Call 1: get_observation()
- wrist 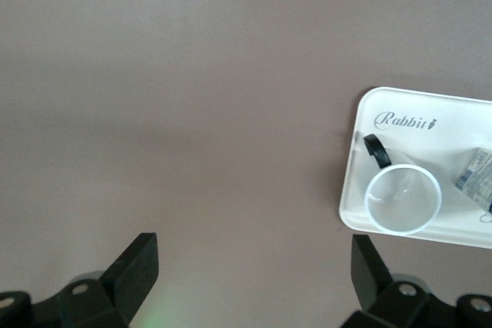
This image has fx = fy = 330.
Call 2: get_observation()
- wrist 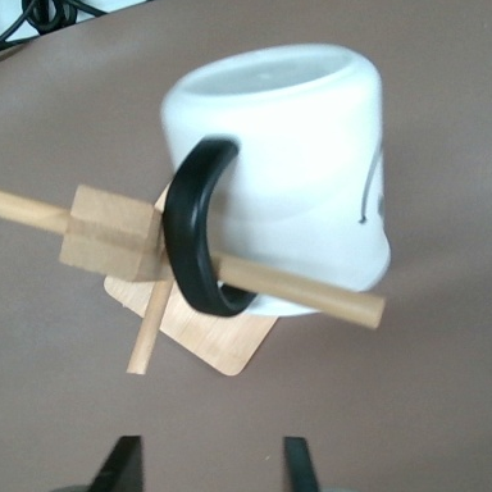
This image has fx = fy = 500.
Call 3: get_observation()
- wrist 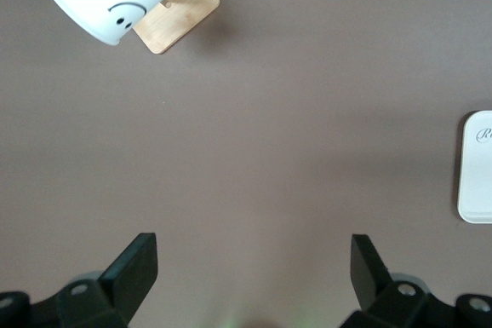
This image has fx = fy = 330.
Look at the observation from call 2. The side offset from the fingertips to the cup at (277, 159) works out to 0.022 meters to the right.
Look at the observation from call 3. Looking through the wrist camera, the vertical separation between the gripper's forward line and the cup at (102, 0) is 0.169 meters up.
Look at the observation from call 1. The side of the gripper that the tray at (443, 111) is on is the right.
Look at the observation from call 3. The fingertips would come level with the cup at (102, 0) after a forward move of 0.161 meters.
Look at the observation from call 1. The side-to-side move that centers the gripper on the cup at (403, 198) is 0.202 meters to the right.
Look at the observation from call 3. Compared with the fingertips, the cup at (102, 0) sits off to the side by 0.154 meters to the left.
